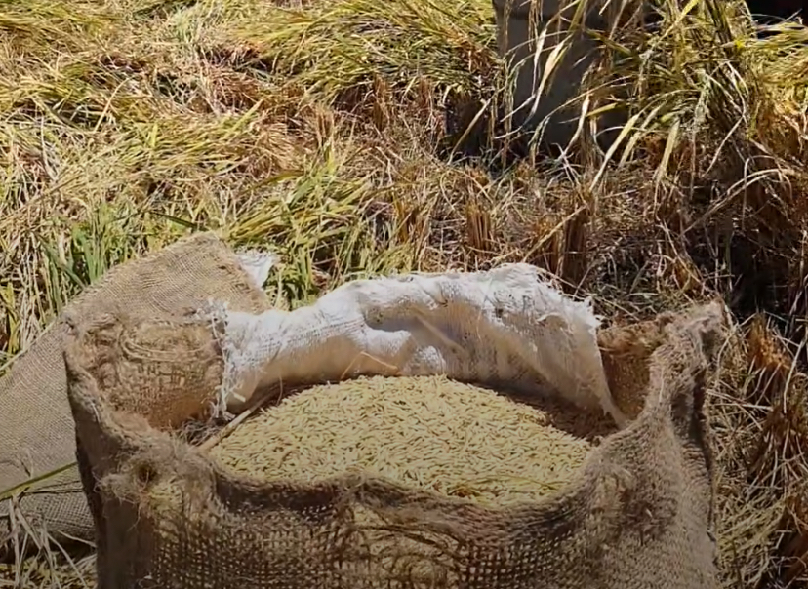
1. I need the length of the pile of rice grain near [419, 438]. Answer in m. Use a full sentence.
In real life, the pile of rice grain near [419, 438] is about 0.34 m long.
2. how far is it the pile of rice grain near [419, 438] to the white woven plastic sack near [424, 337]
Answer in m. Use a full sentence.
The distance from the pile of rice grain near [419, 438] to the white woven plastic sack near [424, 337] is 0.16 m.
